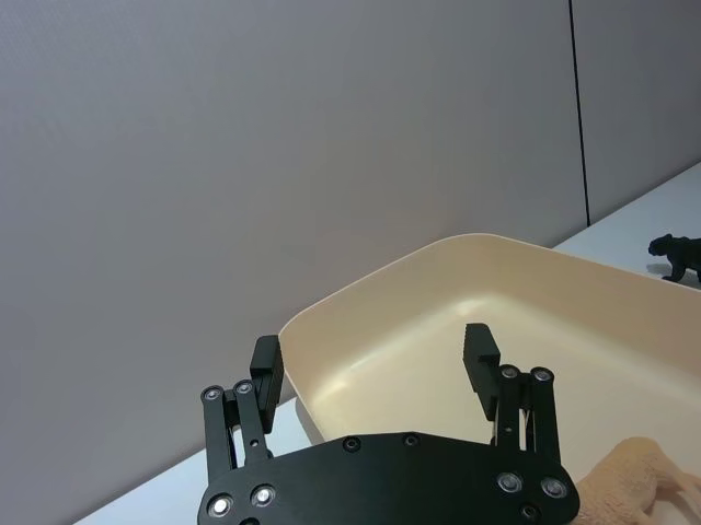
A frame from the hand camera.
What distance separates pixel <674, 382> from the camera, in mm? 304 mm
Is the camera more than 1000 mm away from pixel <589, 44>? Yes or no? no
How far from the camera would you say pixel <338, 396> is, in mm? 389 mm
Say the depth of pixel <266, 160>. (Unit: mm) 354 mm
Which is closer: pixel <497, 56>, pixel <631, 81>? pixel <497, 56>
